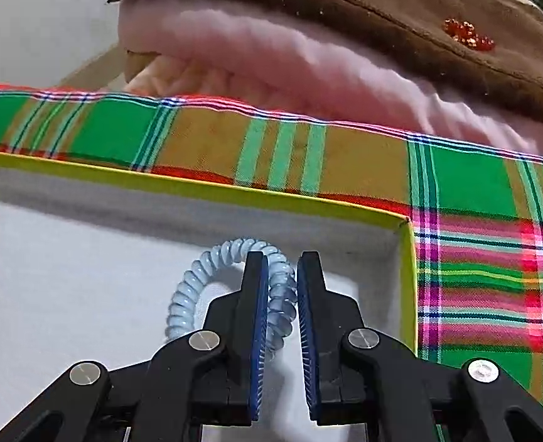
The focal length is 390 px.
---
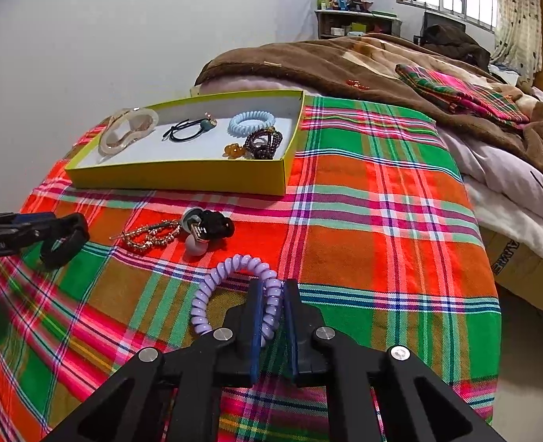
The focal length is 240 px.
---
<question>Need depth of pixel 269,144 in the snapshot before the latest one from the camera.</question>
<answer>About 0.192 meters.</answer>
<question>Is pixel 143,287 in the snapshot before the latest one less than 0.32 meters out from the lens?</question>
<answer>Yep.</answer>
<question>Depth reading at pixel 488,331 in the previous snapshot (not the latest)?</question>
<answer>About 0.136 meters.</answer>
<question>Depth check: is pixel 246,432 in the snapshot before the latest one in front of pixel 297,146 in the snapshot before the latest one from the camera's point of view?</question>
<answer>Yep.</answer>
